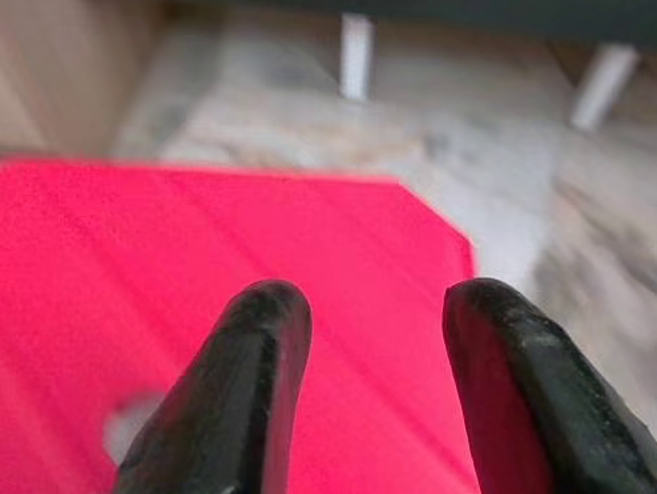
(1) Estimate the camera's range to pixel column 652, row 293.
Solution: That's 73.9 cm.
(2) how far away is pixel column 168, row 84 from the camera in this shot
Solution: It's 92.6 cm away.
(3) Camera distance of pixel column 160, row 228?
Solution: Roughly 24.8 cm.
